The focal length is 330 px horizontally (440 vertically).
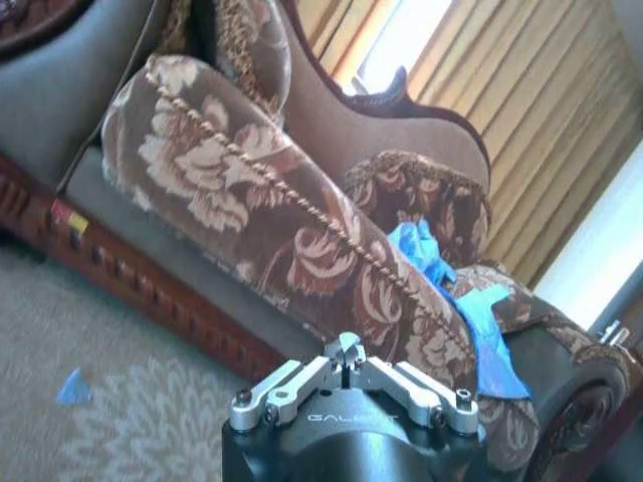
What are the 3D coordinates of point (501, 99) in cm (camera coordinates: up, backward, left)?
(80.8, -244.5, -132.1)

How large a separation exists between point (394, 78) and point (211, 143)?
4.273 feet

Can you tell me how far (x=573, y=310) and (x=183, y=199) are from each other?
2690mm

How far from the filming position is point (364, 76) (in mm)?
2187

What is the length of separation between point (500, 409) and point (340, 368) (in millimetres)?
927

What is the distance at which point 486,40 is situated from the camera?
2.27m

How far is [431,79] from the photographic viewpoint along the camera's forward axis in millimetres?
2252

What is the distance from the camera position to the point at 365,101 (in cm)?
161.3

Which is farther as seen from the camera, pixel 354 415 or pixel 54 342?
pixel 54 342

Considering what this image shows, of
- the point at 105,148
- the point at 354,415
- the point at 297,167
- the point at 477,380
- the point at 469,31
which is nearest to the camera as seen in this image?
the point at 354,415

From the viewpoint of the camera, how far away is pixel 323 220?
25.22 inches

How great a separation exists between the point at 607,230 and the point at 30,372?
3.06 meters

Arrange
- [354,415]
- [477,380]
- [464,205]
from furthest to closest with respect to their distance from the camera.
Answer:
[464,205], [477,380], [354,415]

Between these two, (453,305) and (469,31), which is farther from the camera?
(469,31)

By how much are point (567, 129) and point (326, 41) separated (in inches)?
82.46

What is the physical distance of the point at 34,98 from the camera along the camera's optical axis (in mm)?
519

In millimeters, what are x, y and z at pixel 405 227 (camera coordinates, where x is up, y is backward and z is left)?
(44, -1185, -288)

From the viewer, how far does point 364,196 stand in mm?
1309

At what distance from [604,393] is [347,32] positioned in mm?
1835

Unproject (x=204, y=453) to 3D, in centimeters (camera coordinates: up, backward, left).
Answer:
(-31.5, -64.9, 24.2)

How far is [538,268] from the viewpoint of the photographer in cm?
306.4

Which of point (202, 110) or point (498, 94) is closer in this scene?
point (202, 110)

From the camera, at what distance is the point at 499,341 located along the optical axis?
1149 millimetres
